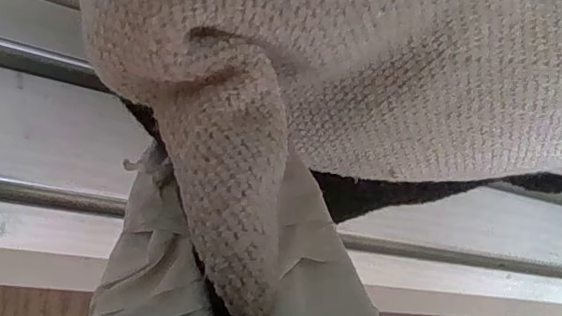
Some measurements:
In this picture, how far from the camera is the spot at <556, 283>?
(A) 419 mm (B) 211 mm (C) 107 mm

(A)

From this vantage point, how far off is the spot at <558, 64>?
(A) 40 mm (B) 142 mm (C) 93 mm (D) 61 mm

(B)

what's the real distance the spot at <448, 279> to the spot at <536, 95>
(A) 373 mm (B) 218 mm

(B)

Find the real distance, not the image one, between the spot at <8, 95> and the spot at <543, 111>.
(A) 153 mm (B) 72 mm (C) 16 mm (D) 34 mm

(A)

Find the depth of the spot at <8, 95>.
(A) 191 mm (B) 1162 mm (C) 637 mm (D) 349 mm

(A)

What's the camera depth reading for the spot at <453, 0>?
(A) 122 mm (B) 81 mm

(A)

Tell me if the spot at <543, 111> is farther away than the spot at <448, 279>.
(A) No (B) Yes

(A)

